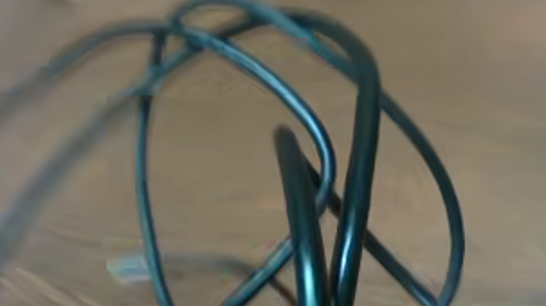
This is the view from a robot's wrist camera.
Question: How far is the point at <100, 123> from me, looking through this camera? Use a full sentence.
Answer: The picture puts the point at <100, 123> at a depth of 25.7 inches.

Question: How far away from the viewer does the point at <143, 180> sit? Use a full sentence.
Answer: The z-distance from the camera to the point at <143, 180> is 20.5 inches.

Question: Camera distance of the point at <80, 155>? Use a full sentence.
Answer: The estimated depth of the point at <80, 155> from the camera is 24.5 inches.

Question: Camera distance of the point at <100, 22>? Use a full sentence.
Answer: The estimated depth of the point at <100, 22> from the camera is 33.9 inches.

